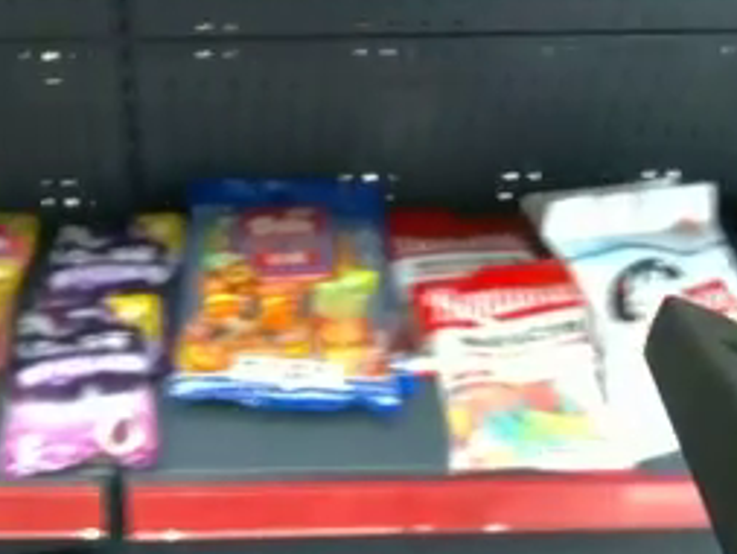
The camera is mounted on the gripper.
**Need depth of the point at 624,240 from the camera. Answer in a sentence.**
Measured from the camera, the point at 624,240 is 77.4 cm away.

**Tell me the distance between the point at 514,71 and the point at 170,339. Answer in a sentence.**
A string stretched from the point at 514,71 to the point at 170,339 would measure 33.8 cm.

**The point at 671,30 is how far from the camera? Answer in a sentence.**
In camera coordinates, the point at 671,30 has a depth of 78.5 cm.

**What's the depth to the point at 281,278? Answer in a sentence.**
From the viewpoint of this photo, the point at 281,278 is 72.6 cm away.

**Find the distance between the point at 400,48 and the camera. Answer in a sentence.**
The camera's distance to the point at 400,48 comes out to 75.7 cm.

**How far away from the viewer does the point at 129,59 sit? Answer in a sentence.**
The point at 129,59 has a depth from the camera of 72.4 cm.

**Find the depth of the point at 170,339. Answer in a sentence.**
Looking through the camera, the point at 170,339 is about 70.1 cm away.

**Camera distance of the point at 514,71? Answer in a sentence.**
From the viewpoint of this photo, the point at 514,71 is 78.7 cm away.

